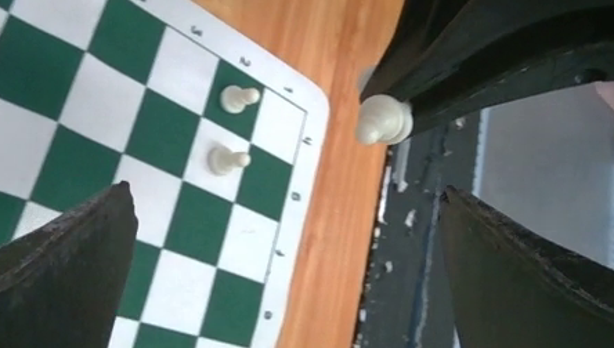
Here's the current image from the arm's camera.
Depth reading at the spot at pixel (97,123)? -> roughly 283 mm
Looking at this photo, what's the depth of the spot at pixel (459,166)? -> roughly 517 mm
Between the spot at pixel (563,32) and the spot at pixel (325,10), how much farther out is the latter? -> roughly 230 mm
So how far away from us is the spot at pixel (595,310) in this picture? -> roughly 79 mm
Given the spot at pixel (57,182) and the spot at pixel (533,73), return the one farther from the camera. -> the spot at pixel (57,182)
